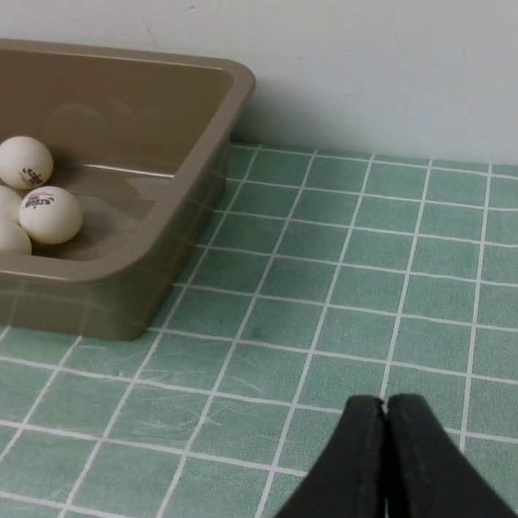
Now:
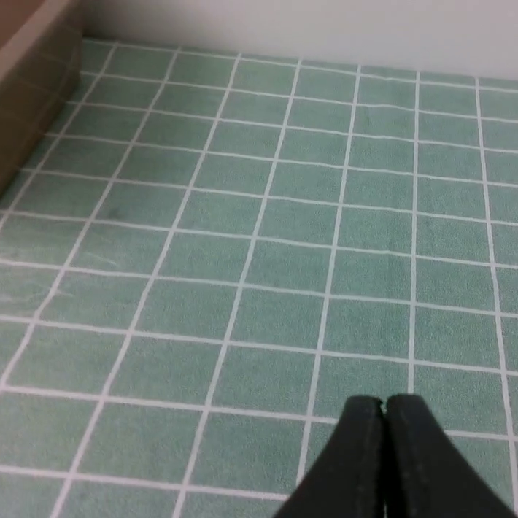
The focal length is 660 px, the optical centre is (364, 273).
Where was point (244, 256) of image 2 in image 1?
[379, 383]
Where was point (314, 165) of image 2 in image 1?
[447, 280]
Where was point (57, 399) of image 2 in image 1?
out of view
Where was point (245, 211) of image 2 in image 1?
[379, 332]
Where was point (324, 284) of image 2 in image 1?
[459, 419]
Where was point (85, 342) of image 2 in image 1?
[232, 477]
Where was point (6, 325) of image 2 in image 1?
[160, 455]
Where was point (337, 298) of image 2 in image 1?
[473, 436]
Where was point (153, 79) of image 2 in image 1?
[292, 185]
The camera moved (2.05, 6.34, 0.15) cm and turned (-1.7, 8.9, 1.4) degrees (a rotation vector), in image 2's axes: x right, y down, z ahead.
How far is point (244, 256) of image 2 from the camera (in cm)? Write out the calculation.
Match in image 1: (379, 383)
Lens distortion: small
Without the rotation = (379, 383) rotated by (1.7, -8.9, -1.4) degrees = (279, 365)
Shift in y = 365 - 256 = 109 px
Pixels from centre = 365 - 273 = 92 px
Depth = (focal length × move down - pixels from centre × move ahead) / shift = (660 × 6.34 - 92 × 0.15) / 109 = (4184.4 - 13.8) / 109 = 4170.6 / 109 = 38.3 cm
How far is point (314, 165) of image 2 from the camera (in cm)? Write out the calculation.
Match in image 1: (447, 280)
Lens distortion: small
Without the rotation = (447, 280) rotated by (1.7, -8.9, -1.4) degrees = (344, 260)
Shift in y = 260 - 165 = 95 px
Pixels from centre = 260 - 273 = -13 px
Depth = (focal length × move down - pixels from centre × move ahead) / shift = (660 × 6.34 - (-13) × 0.15) / 95 = (4184.4 - (-1.95)) / 95 = 4186.35 / 95 = 44.1 cm
